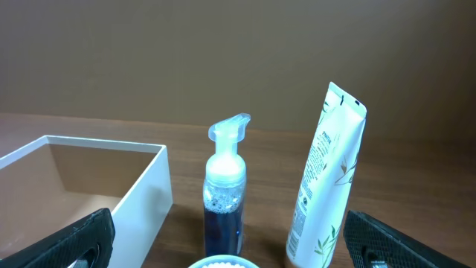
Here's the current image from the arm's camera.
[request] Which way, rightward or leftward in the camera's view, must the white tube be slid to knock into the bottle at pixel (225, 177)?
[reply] leftward
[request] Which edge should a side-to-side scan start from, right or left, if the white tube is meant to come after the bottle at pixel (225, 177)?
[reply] left
